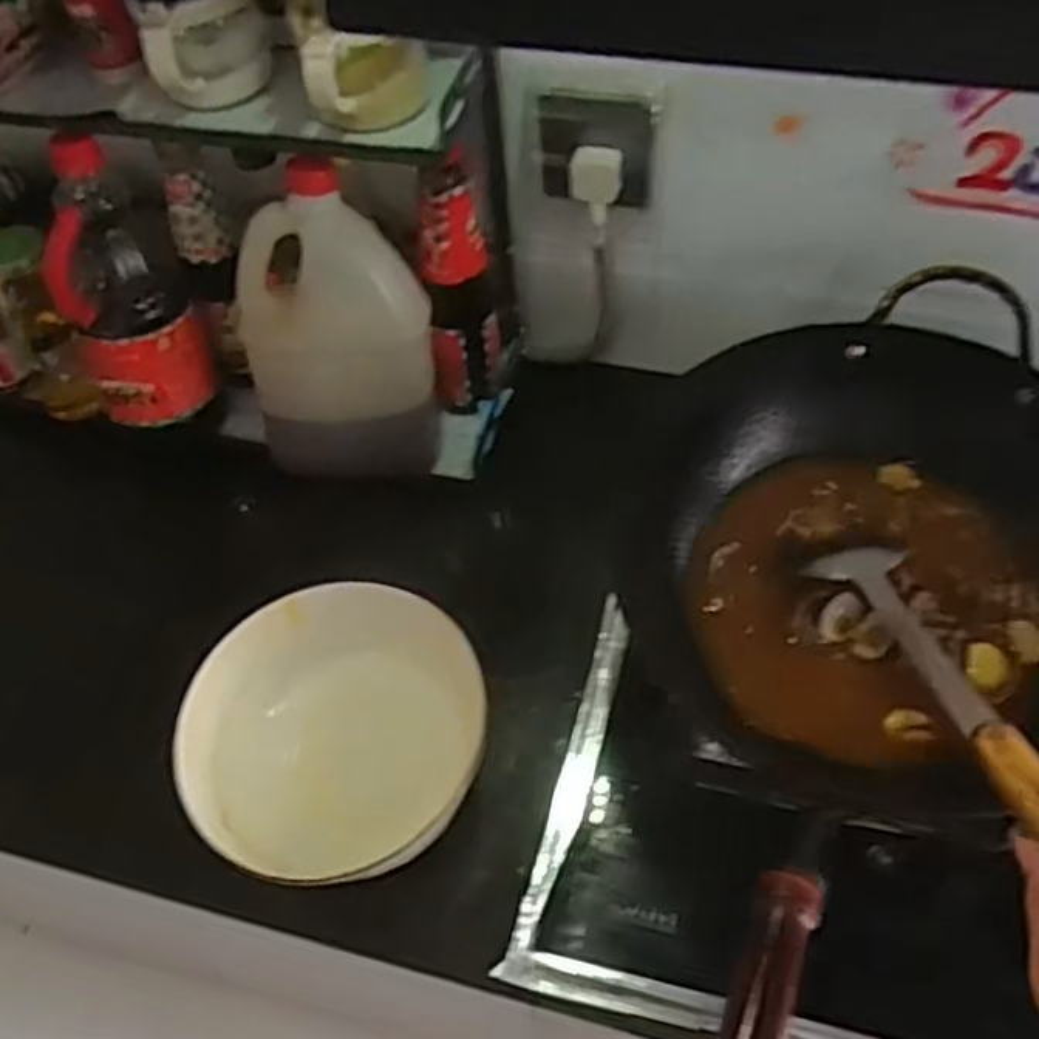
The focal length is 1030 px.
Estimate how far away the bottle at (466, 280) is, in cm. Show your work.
Edge pixels: (441, 163), (476, 408)
True span ≈ 19.1 cm
Apparent span = √((476 − 441)² + (408 − 163)²) = 247 px
Depth = focal length × true span ÷ apparent span = 1030 × 19.1 ÷ 247 = 79.6 cm
